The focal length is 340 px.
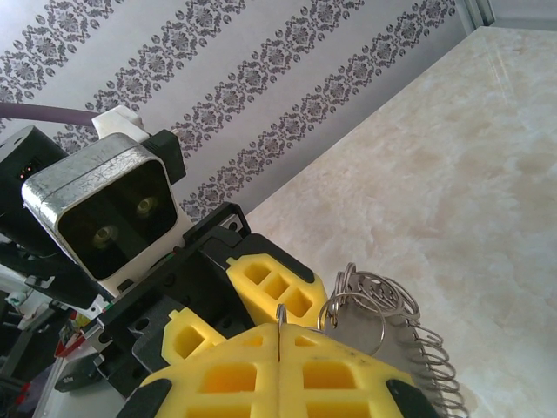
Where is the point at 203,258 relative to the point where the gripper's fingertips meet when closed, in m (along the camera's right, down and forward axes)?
(-0.038, -0.013, 0.075)

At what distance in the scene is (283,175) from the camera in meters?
0.789

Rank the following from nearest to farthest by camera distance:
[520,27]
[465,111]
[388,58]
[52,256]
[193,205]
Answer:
[52,256]
[465,111]
[520,27]
[388,58]
[193,205]

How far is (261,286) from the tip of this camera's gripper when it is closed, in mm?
56

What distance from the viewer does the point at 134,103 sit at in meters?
0.651

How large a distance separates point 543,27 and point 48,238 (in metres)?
0.727

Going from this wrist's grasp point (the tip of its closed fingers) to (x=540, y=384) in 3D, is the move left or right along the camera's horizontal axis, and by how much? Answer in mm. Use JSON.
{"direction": "right", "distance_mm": 209}

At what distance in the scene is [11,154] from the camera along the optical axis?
0.557 ft

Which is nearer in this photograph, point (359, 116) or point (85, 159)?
point (85, 159)

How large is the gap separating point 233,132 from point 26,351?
3.637 m

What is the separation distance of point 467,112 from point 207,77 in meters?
0.460

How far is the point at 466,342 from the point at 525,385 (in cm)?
5.5

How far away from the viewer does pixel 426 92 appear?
62.9 centimetres

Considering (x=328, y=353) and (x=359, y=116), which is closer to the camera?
(x=328, y=353)

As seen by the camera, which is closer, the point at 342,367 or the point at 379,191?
the point at 342,367

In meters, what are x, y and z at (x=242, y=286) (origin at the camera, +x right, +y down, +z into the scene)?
(-0.016, 0.033, 0.150)

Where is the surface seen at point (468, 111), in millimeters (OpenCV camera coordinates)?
(293, -156, 524)

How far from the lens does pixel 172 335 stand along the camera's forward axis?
13.3 centimetres

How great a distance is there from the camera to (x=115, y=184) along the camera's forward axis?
4.77 inches

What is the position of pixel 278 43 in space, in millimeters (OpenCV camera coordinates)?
(0, -323, 650)

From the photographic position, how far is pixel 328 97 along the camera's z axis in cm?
72.0

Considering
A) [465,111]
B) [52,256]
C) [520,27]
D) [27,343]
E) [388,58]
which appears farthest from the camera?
[27,343]

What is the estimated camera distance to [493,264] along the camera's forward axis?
0.354m

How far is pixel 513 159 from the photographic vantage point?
16.47 inches

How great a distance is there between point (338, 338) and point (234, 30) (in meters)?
0.632

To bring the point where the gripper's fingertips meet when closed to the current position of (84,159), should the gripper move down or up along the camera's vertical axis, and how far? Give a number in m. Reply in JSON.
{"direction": "up", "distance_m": 0.054}

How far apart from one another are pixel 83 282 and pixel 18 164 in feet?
0.360
